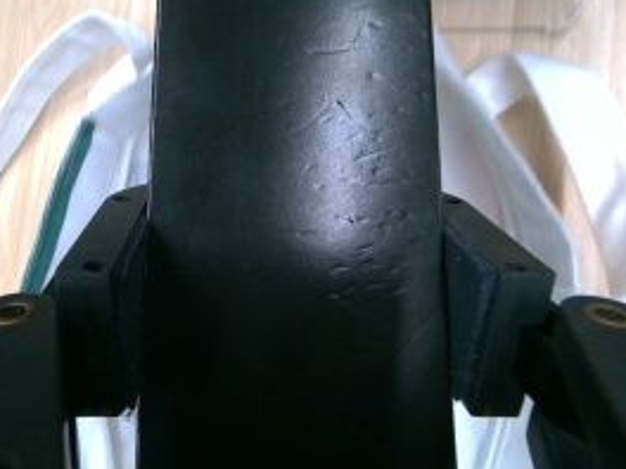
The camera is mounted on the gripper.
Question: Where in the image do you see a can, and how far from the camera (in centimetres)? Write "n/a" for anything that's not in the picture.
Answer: n/a

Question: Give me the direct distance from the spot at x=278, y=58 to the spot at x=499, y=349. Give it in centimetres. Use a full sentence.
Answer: The Euclidean distance from the spot at x=278, y=58 to the spot at x=499, y=349 measures 6.1 cm.

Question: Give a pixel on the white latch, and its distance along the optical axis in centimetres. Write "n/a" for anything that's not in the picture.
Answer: n/a

